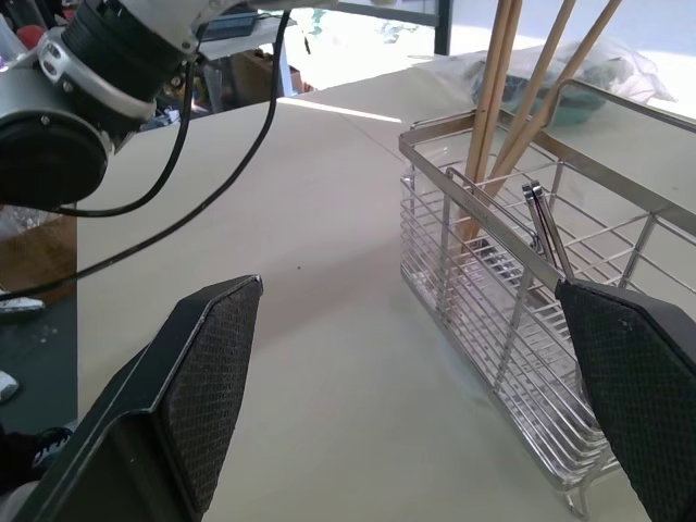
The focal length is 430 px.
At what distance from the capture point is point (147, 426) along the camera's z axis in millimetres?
57

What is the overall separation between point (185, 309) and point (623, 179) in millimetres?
221

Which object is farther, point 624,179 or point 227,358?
point 624,179

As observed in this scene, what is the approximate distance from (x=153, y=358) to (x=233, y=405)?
0.075ft

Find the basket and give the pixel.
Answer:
(511, 317)

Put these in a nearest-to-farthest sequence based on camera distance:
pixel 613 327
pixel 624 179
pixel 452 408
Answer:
pixel 613 327 → pixel 624 179 → pixel 452 408

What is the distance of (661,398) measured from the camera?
0.066 meters

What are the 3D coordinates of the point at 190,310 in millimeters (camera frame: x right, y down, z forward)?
(-26, 9, 74)

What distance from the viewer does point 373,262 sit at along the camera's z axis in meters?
0.403

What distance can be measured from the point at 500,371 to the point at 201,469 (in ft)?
0.791

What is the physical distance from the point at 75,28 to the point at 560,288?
269 mm

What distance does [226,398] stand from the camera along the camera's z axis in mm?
78

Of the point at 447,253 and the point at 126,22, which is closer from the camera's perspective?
the point at 126,22

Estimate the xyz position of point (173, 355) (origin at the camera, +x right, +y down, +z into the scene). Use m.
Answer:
(-0.025, 0.014, 0.064)

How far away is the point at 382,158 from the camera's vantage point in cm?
56.4

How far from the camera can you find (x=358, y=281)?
386mm

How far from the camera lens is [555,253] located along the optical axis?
0.216 metres

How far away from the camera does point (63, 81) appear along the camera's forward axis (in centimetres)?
23.5
